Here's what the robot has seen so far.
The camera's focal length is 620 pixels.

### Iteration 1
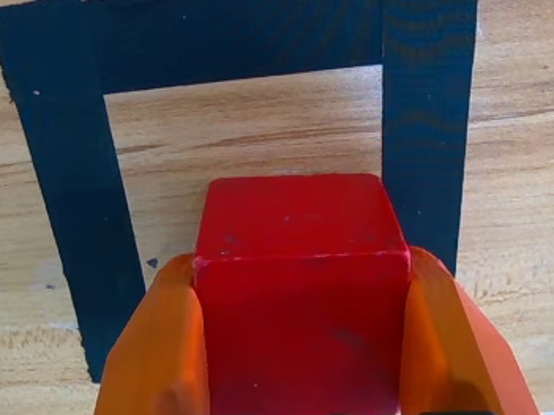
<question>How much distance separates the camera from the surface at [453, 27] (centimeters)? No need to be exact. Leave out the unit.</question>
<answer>14</answer>
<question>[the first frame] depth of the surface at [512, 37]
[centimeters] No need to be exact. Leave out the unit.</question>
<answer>14</answer>

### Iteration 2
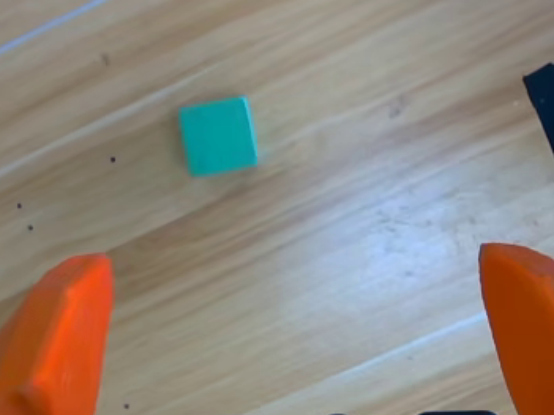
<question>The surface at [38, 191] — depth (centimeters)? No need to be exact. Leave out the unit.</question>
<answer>40</answer>
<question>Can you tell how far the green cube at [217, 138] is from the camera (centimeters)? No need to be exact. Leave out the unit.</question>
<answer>36</answer>

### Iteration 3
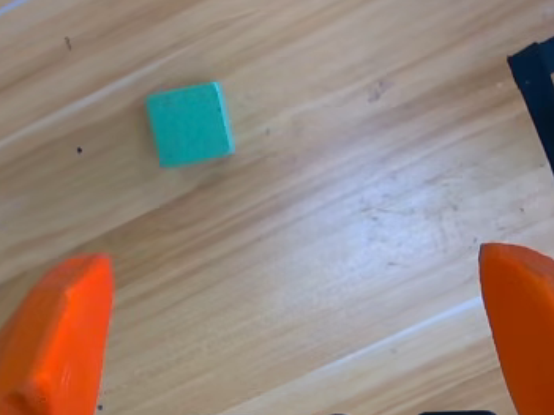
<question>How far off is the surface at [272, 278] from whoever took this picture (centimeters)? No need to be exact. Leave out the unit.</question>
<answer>39</answer>
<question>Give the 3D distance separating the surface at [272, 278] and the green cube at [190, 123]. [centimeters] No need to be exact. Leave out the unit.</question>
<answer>11</answer>
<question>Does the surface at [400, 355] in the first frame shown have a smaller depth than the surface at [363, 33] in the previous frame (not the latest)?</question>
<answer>Yes.</answer>
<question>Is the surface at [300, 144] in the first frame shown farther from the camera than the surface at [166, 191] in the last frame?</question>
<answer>No.</answer>
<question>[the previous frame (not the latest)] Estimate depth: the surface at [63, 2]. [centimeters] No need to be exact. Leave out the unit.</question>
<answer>39</answer>
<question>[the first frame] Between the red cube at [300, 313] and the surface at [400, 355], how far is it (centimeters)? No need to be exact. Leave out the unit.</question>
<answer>2</answer>
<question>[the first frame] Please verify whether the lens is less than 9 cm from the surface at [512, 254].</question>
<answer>No.</answer>
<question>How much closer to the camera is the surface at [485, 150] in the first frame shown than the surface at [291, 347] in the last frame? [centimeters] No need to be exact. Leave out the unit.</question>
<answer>25</answer>
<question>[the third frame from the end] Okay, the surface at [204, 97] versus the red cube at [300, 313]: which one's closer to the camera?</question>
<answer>red cube at [300, 313]</answer>
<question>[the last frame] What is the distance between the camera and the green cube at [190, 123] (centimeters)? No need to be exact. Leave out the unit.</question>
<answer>33</answer>
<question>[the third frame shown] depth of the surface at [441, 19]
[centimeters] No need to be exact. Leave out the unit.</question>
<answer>37</answer>
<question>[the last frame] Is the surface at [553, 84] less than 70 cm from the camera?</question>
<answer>Yes.</answer>
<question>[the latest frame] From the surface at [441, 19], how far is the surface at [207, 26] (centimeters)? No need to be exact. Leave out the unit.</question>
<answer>14</answer>
